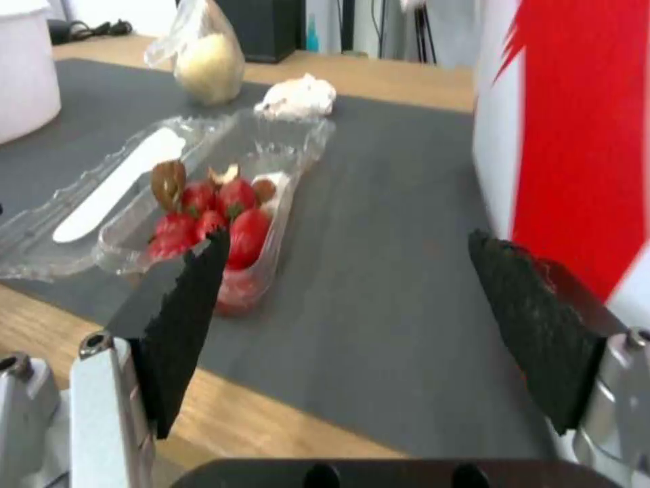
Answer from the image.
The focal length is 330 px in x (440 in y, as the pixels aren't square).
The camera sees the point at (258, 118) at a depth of 41.1 centimeters.
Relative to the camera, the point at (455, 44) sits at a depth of 273.0 centimeters.
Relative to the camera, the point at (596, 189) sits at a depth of 11.0 centimeters.
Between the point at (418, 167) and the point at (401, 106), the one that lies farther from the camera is the point at (401, 106).
